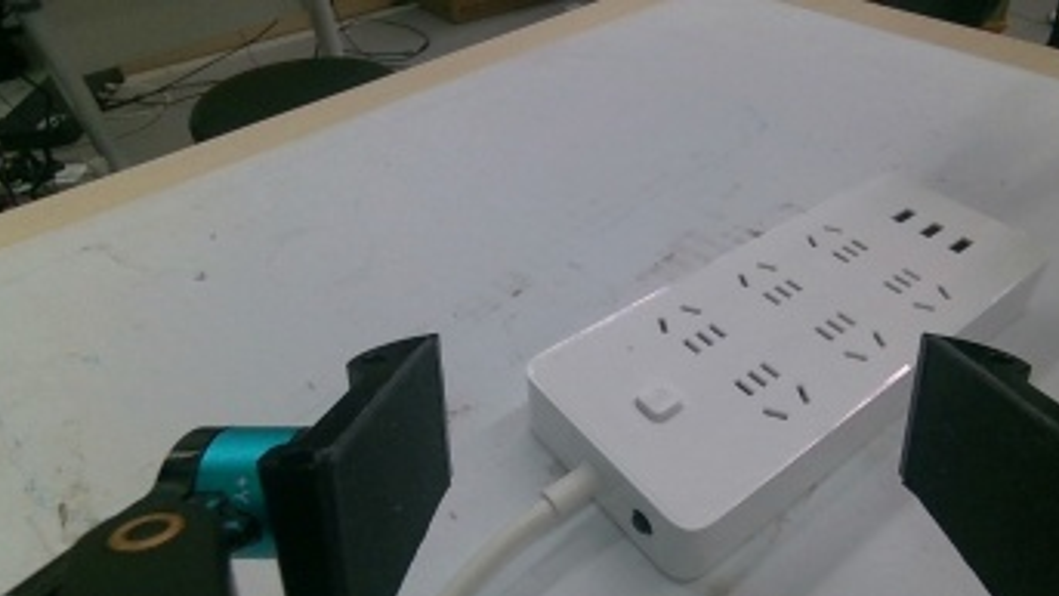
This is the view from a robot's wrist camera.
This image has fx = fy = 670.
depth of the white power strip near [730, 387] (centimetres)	22.3
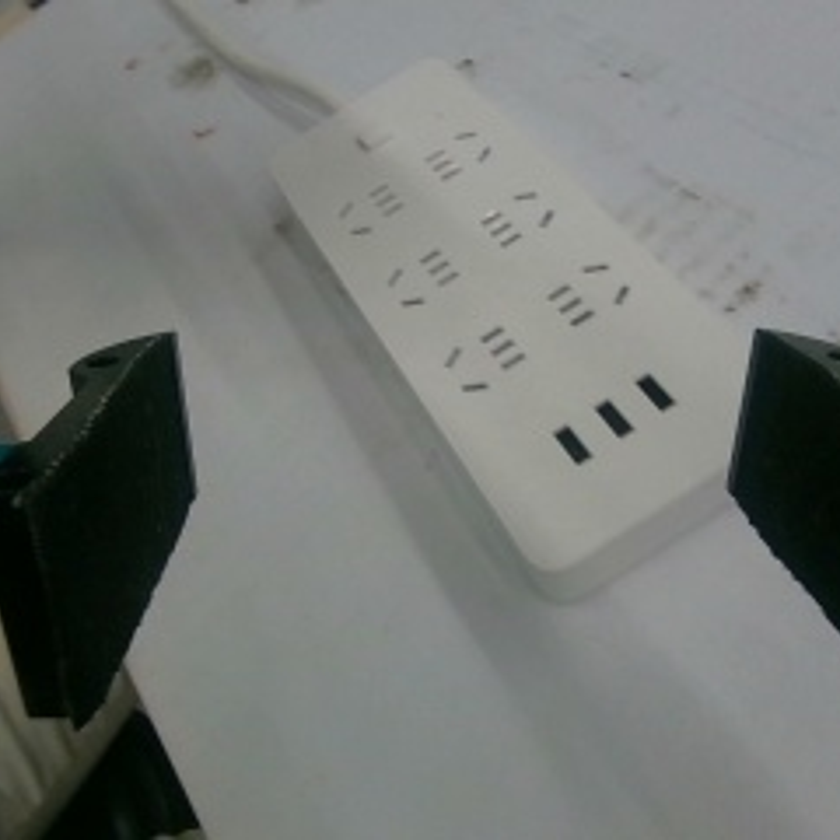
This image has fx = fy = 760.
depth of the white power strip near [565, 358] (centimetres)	22.8
